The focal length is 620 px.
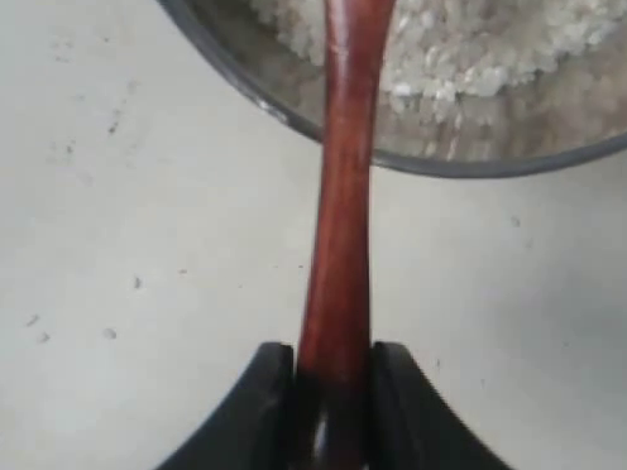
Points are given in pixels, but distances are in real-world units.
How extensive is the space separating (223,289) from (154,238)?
0.094ft

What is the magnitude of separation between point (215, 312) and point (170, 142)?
0.206 ft

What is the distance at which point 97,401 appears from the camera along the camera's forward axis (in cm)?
22.9

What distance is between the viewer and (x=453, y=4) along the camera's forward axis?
0.417 feet

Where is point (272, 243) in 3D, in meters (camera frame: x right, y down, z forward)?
(-0.013, 0.003, 0.202)

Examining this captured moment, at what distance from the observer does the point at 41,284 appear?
0.203 meters

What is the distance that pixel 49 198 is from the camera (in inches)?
7.42

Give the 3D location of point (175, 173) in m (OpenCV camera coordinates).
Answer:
(-0.041, -0.018, 0.187)

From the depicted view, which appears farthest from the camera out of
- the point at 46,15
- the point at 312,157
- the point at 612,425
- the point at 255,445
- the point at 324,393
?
the point at 612,425

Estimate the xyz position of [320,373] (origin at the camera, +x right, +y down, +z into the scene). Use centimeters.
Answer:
(0.1, 2.3, 10.4)

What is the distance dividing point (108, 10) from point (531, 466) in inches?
9.38

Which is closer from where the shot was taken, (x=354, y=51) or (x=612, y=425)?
(x=354, y=51)

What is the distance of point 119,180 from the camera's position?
187 mm

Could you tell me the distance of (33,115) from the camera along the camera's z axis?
0.175 metres

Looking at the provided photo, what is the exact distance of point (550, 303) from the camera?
0.733 feet

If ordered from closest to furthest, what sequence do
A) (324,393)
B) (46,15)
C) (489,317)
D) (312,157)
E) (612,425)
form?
(324,393), (46,15), (312,157), (489,317), (612,425)

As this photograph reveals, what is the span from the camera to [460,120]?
13.5cm

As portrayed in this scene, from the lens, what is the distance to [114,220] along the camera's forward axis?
0.194 meters

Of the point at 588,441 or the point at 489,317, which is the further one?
the point at 588,441

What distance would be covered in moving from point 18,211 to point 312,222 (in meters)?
0.088

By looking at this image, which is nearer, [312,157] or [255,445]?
[255,445]

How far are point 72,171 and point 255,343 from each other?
0.084 metres

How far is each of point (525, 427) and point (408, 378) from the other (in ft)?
0.587
